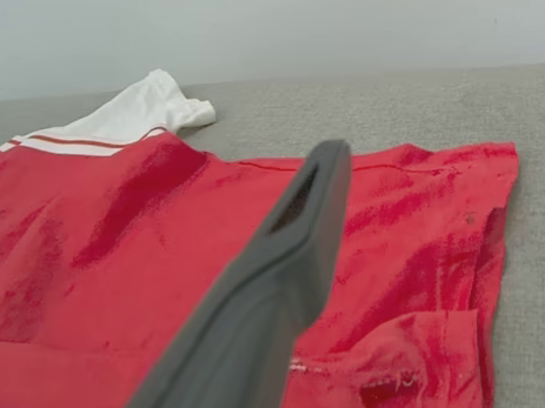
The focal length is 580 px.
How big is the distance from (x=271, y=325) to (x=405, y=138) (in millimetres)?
298

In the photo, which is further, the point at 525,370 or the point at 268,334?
the point at 525,370

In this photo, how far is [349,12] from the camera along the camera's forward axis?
61.8 centimetres

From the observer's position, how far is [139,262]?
338mm

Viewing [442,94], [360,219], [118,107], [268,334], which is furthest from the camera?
[118,107]

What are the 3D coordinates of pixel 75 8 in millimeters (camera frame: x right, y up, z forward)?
(-231, 238, 764)

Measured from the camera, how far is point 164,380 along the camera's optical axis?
0.235 feet

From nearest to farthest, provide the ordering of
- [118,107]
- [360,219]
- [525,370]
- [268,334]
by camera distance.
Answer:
[268,334] < [525,370] < [360,219] < [118,107]

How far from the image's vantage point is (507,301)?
0.777ft

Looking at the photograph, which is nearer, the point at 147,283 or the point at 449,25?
the point at 147,283

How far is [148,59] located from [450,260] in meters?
0.605

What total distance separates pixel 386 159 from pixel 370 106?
0.099m

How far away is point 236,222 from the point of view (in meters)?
0.338

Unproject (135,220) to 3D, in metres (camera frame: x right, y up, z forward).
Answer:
(-0.073, -0.007, 0.367)

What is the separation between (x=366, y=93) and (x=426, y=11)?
0.210 meters

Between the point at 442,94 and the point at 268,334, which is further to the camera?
the point at 442,94

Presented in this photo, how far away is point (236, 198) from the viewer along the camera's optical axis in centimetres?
35.6

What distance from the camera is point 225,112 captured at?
0.468 m

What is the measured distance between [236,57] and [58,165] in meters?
0.321

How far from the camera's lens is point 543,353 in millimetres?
214

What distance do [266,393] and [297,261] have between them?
0.059 ft

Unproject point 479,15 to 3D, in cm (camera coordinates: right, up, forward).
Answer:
(20.9, 19.7, 56.0)

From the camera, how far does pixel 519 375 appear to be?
0.212 meters
